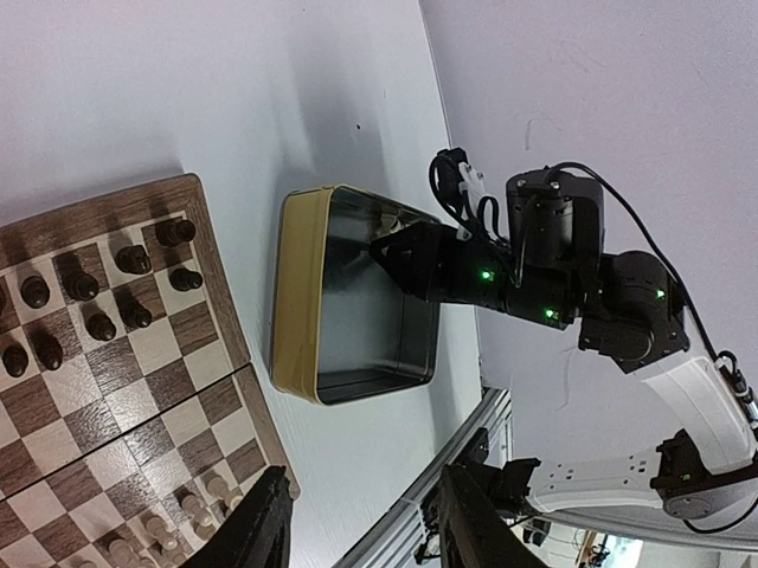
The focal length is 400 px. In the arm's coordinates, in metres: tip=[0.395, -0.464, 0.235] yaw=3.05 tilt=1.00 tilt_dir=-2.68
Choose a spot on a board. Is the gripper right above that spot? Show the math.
Board: at (120, 392)
Spot straight below the gripper: (115, 366)
Gap right in the image ≈ 0.003 m
Gap up in the image ≈ -0.017 m
Image right, in the arm's axes = (cos(yaw), sin(yaw)) = (cos(3.05), sin(3.05)) = (-0.996, 0.091)
Image up, in the arm's axes = (-sin(yaw), cos(yaw)) = (-0.091, -0.996)
Move = gap right × image right + gap up × image up = 0.003 × (-0.996, 0.091) + (-0.017) × (-0.091, -0.996) = (-0.001, 0.017) m
Target = tip + move = (0.395, -0.464) + (-0.001, 0.017) = (0.394, -0.447) m
Distance to move = √((-0.001)² + 0.017²) = 0.017 m
Lined up (within 0.02 m)? 0.017 < 0.02, so yes
